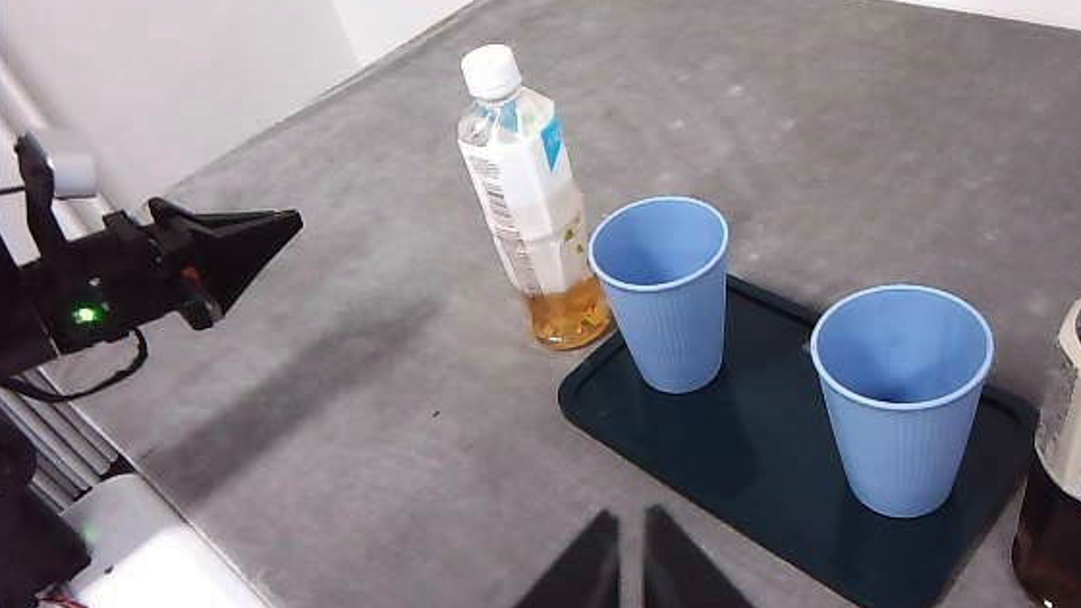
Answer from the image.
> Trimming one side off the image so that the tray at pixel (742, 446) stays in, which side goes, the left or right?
Left
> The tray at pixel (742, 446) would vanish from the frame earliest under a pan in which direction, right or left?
Left
